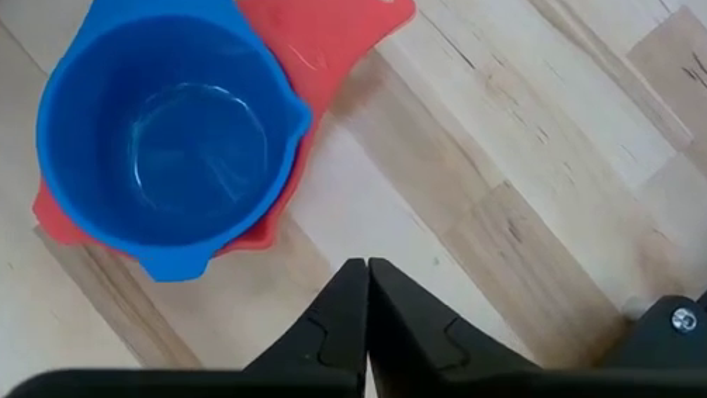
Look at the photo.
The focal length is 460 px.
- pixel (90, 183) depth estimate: 149 millimeters
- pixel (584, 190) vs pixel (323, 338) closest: pixel (323, 338)
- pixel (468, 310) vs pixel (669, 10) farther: pixel (669, 10)
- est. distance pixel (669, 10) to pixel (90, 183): 275 millimeters
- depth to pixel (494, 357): 63 millimeters
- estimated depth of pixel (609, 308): 215 millimeters
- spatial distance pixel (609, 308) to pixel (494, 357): 182 millimeters
